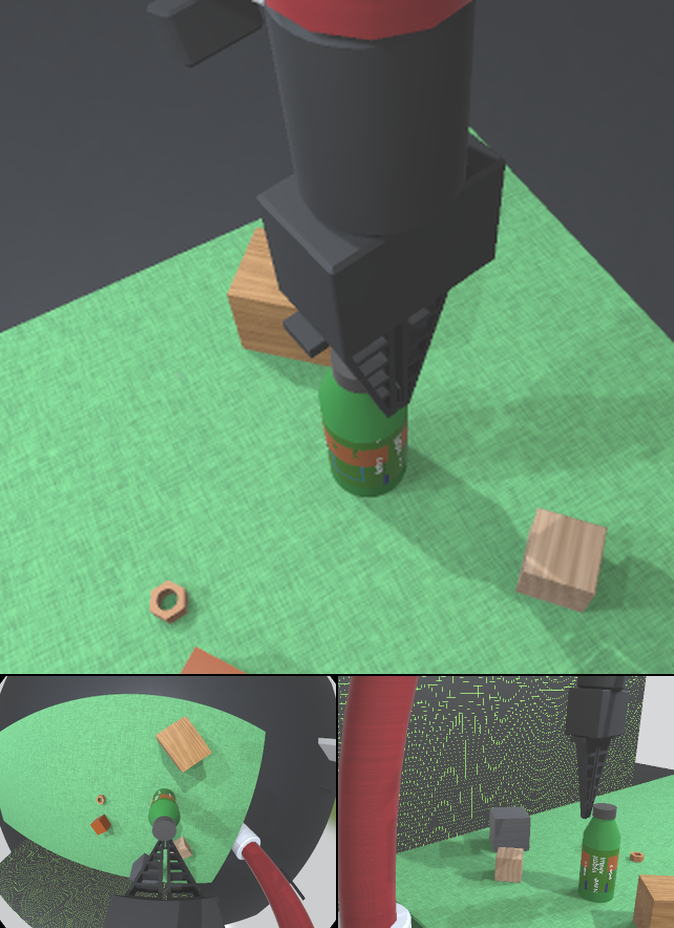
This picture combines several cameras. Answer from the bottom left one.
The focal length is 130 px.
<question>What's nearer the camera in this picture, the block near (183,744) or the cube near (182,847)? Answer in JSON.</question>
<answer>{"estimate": "block"}</answer>
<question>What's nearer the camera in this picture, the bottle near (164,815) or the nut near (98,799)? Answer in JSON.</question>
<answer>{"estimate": "bottle"}</answer>
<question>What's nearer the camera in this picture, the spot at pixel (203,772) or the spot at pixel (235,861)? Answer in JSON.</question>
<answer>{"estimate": "spot at pixel (203,772)"}</answer>
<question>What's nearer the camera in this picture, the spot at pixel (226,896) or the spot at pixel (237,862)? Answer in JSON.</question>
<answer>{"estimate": "spot at pixel (237,862)"}</answer>
